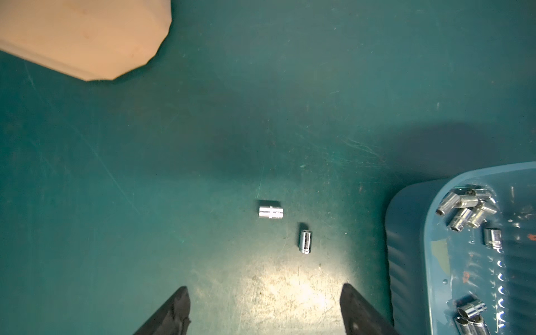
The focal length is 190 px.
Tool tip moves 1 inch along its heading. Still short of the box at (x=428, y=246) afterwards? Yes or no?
yes

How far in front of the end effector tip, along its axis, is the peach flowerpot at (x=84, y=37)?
Counting only the direction the gripper points, the peach flowerpot at (x=84, y=37) is ahead of the jaw tips by 0.102 metres.

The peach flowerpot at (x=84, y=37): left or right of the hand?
The peach flowerpot at (x=84, y=37) is positioned to the gripper's left.

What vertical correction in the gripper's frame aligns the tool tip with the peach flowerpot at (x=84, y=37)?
For the arm to point straight at the peach flowerpot at (x=84, y=37), its up/down shift in the gripper frame is 0.110 metres up.

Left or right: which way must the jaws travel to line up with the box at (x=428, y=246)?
From the hand's current position, the box at (x=428, y=246) is to the right.

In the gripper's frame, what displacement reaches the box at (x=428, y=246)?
In the gripper's own frame, the offset from the fingertips to the box at (x=428, y=246) is 0.129 metres right, 0.026 metres down and 0.045 metres forward.

